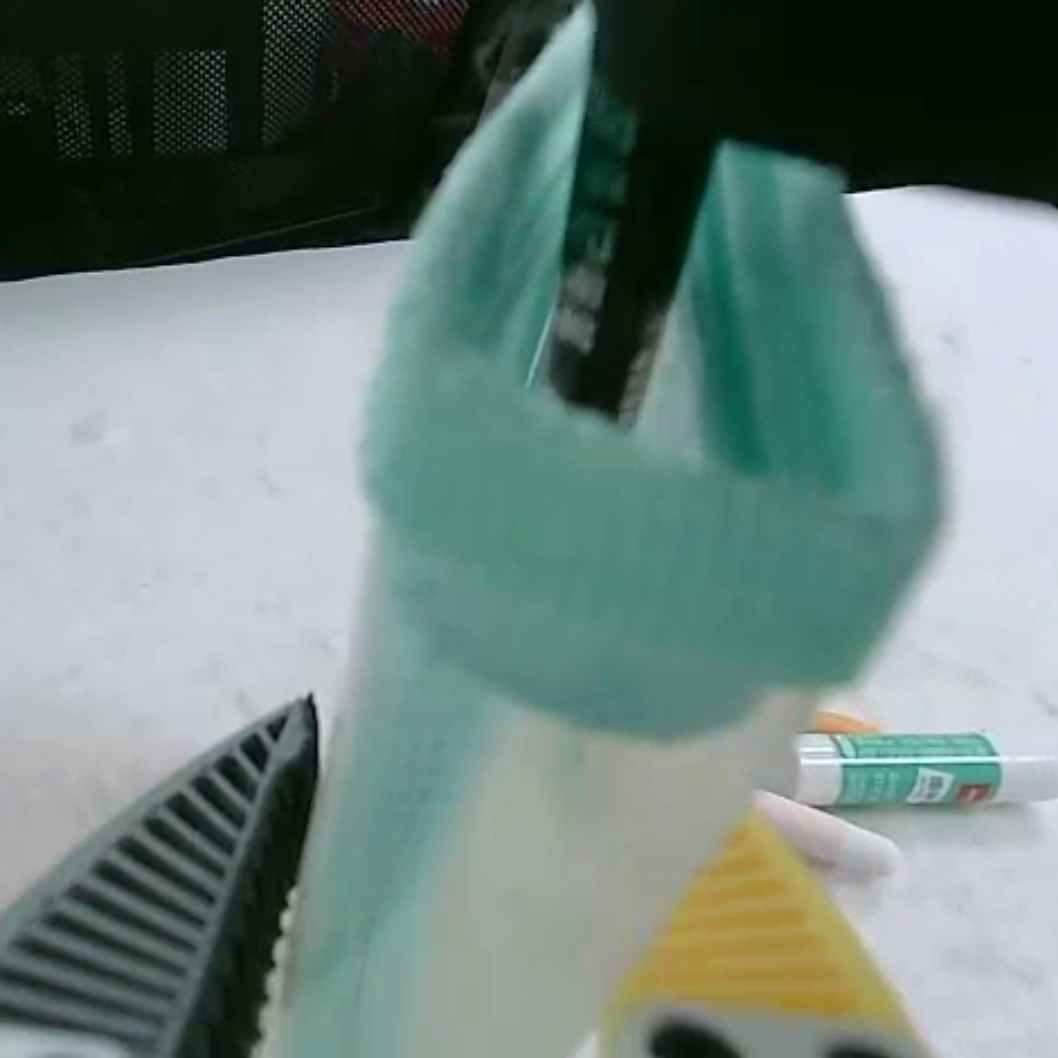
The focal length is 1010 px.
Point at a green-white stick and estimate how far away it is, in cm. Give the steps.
Location: (924, 770)
Endpoints: (929, 734), (929, 807)
Span in pixels = 807 - 734 = 73 px
Real span ~ 2.0 cm
Distance from the camera = focal length * real span / span in pixels = 1010 * 2.0 / 73 = 27.7 cm
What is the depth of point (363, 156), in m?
0.696
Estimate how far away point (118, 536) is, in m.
0.364
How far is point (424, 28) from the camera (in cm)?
64.3
